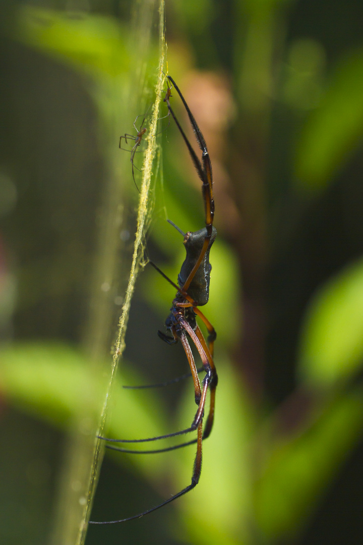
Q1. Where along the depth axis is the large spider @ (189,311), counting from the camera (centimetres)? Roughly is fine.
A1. 19 centimetres

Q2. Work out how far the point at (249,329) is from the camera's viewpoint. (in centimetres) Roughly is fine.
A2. 26 centimetres

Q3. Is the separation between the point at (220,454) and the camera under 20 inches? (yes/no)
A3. yes

